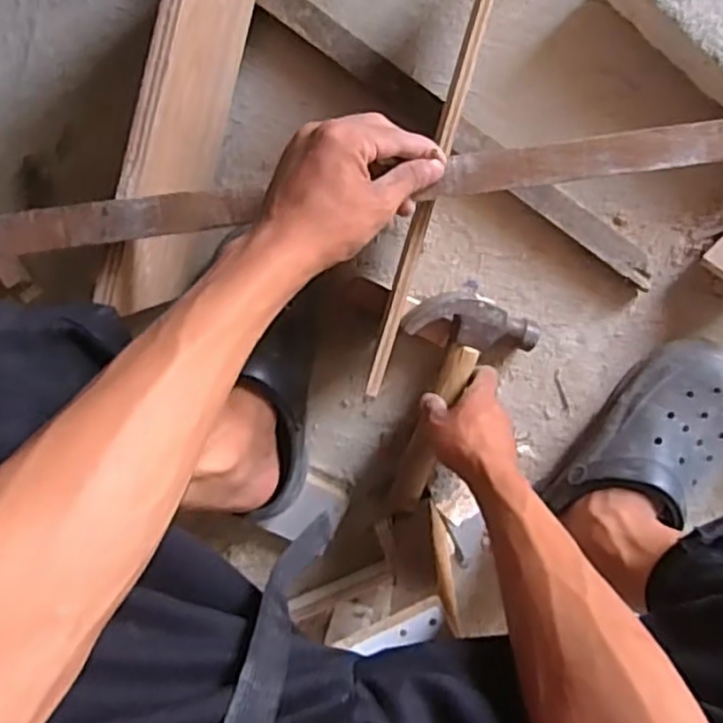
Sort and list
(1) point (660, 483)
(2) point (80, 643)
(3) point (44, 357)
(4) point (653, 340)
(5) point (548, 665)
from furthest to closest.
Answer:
(4) point (653, 340) > (1) point (660, 483) > (3) point (44, 357) > (5) point (548, 665) > (2) point (80, 643)

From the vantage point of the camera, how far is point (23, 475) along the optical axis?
0.295 m

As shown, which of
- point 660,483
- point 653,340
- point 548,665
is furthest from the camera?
point 653,340

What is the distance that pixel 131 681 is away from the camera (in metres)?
0.370

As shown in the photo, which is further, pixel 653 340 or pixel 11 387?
pixel 653 340

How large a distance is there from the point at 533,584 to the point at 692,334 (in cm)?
36.6

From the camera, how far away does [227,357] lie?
35.3cm

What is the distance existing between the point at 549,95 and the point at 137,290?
41.2 centimetres

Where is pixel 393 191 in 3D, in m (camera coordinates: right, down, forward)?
(0.020, -0.105, 0.411)

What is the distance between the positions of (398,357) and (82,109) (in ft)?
1.267

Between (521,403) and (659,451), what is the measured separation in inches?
5.39

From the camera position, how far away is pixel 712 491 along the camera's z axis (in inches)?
27.28

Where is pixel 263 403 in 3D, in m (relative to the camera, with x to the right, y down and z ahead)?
(-0.080, 0.031, 0.599)

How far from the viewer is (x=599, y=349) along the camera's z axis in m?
0.673

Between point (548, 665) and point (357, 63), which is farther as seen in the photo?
point (357, 63)

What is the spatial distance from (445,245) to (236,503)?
0.297 m

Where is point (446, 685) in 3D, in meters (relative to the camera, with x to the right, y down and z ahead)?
(0.050, 0.180, 0.420)

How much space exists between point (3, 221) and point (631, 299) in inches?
21.38

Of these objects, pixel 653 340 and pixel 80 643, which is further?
pixel 653 340

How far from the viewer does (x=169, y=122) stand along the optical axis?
516 millimetres

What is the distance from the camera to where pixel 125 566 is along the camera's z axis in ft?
1.019

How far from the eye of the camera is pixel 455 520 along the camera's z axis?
0.707 metres

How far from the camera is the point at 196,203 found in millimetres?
480
